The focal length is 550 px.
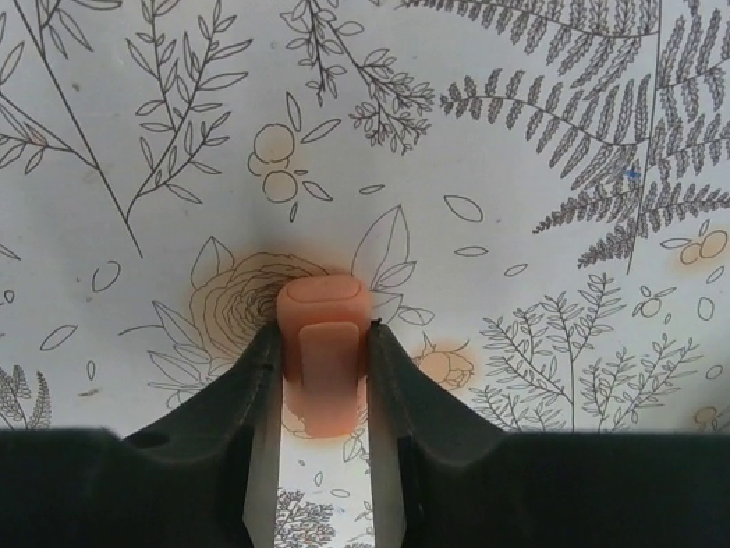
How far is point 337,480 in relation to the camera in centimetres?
19.2

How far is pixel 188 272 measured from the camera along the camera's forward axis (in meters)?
0.135

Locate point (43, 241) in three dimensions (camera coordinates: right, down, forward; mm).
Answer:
(-76, -8, 124)

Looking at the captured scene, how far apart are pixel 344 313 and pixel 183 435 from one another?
0.064 m

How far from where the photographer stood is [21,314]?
134 millimetres

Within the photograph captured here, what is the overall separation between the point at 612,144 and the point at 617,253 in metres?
0.034

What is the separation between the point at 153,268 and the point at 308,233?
0.039 m

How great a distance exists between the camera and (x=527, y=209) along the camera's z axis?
0.463 feet

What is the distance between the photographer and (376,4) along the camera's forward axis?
10.8cm

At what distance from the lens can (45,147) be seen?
0.112 meters

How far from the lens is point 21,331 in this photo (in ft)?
0.449

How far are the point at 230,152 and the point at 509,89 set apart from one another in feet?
0.208

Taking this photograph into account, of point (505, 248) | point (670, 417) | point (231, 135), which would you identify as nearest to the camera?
point (231, 135)

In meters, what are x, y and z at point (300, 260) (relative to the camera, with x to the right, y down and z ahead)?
(-0.017, -0.004, 0.138)

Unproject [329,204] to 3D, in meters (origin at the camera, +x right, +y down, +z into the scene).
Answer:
(-0.009, -0.017, 0.131)

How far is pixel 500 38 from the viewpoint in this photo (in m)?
0.116

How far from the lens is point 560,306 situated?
16.2 cm

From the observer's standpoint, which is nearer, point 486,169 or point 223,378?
point 223,378

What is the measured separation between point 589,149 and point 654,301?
0.059 meters

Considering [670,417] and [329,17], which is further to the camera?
[670,417]

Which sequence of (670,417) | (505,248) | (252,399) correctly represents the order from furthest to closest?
(670,417), (505,248), (252,399)

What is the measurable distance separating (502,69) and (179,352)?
0.357 feet

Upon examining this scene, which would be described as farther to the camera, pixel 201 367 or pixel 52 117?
pixel 201 367
